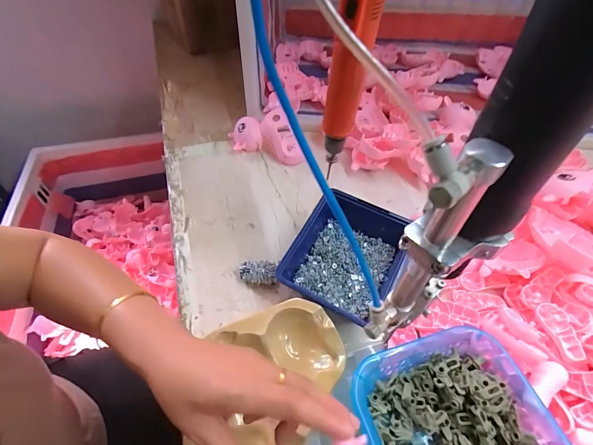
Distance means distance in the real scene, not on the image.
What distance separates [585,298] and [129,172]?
1.272 meters

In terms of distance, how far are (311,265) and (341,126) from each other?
0.711 ft

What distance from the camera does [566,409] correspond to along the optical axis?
0.341 meters

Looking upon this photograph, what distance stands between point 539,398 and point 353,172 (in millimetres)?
417

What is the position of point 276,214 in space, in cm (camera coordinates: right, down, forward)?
(-3.5, -1.3, 53.7)

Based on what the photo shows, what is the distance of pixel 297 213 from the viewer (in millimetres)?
537

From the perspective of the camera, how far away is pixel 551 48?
96 mm

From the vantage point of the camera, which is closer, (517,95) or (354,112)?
(517,95)

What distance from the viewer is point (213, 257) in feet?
1.590

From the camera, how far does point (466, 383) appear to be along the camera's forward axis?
1.096ft

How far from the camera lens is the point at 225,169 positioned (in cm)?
61.9

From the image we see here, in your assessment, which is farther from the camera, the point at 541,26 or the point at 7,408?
the point at 7,408

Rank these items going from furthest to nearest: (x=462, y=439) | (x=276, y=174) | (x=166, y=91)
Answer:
(x=166, y=91)
(x=276, y=174)
(x=462, y=439)

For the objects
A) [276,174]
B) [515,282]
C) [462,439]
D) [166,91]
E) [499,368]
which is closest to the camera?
[462,439]

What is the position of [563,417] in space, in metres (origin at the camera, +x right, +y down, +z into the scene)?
(0.289, 0.211, 0.339)

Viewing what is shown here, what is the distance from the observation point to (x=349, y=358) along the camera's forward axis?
1.308ft

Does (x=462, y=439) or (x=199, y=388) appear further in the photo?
(x=462, y=439)

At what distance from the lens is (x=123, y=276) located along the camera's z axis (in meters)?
0.337

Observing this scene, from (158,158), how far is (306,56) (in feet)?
2.145

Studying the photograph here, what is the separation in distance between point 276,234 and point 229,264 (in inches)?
3.47

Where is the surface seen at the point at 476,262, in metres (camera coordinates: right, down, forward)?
(0.262, 0.059, 0.454)

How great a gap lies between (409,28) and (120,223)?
1074mm

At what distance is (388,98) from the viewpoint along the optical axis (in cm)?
64.7
